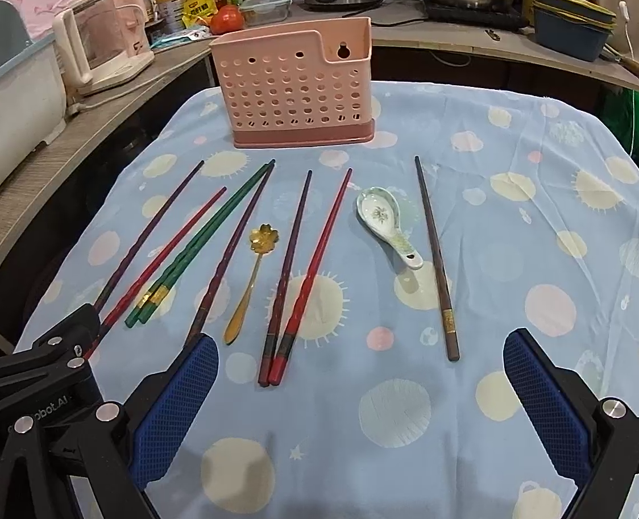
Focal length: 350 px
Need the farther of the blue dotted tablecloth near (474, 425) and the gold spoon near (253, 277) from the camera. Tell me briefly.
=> It would be the gold spoon.
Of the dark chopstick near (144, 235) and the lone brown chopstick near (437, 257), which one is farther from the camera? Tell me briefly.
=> I think the dark chopstick.
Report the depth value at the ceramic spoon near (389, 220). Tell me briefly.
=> Estimated at 31.4cm.
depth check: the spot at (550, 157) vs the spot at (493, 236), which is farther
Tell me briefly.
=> The spot at (550, 157), by depth.
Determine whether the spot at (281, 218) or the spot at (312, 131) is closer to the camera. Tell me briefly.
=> The spot at (281, 218) sits closer.
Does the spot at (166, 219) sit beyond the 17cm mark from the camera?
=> yes
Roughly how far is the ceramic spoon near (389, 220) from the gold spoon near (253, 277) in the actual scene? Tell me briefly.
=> Straight line: 13.1cm.
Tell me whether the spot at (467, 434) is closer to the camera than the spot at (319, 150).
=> yes
